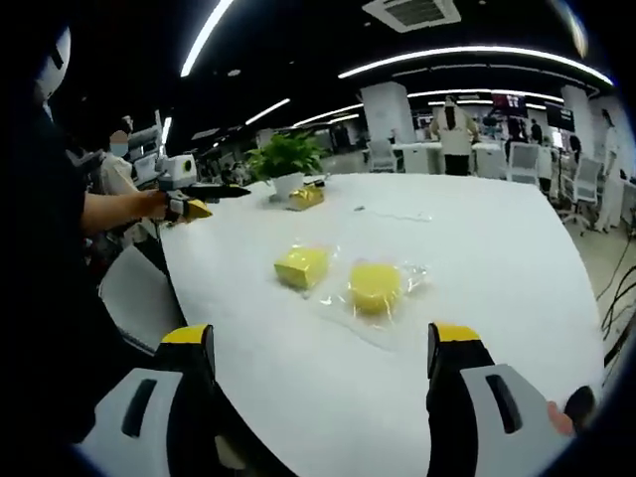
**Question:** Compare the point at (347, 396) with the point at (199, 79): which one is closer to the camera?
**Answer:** The point at (347, 396).

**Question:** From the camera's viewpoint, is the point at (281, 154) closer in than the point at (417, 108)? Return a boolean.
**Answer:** True

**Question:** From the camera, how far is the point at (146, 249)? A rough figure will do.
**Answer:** 925 mm or so.

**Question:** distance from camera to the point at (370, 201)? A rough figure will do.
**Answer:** 758 mm or so.

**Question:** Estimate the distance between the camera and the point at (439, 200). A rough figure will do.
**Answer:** Looks like 627 mm.

